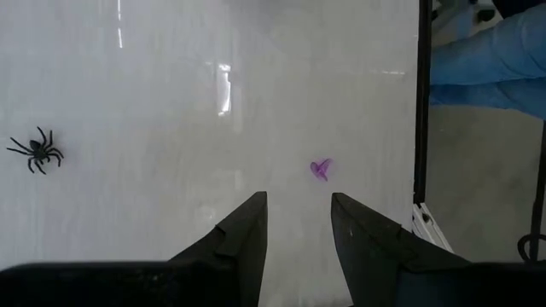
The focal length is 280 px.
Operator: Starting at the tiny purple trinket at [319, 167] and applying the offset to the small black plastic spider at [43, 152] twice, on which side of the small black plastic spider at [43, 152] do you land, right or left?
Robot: left
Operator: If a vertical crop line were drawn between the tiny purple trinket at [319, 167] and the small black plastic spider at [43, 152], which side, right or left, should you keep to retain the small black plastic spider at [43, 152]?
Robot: left
